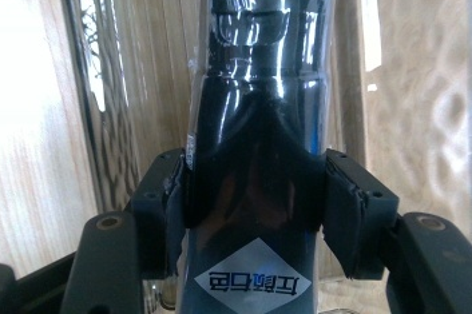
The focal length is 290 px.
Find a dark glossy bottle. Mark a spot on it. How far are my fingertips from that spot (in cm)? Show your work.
Where the fingertips would meet: pixel (248, 175), depth ~ 11.2 cm
Dark glossy bottle: pixel (260, 108), depth ~ 7.7 cm
Ahead = object depth - fingertip depth = 7.7 - 11.2 = -3.5 cm
Right of the fingertips ~ 0.0 cm
Down from the fingertips ~ -2.0 cm
Straight-line distance = sqrt(ahead**2 + right**2 + down**2) = sqrt((-3.5)**2 + 0.0**2 + (-2.0)**2) = 4.0 cm
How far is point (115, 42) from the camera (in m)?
0.166
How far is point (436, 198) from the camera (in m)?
0.155
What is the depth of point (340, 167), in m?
0.085
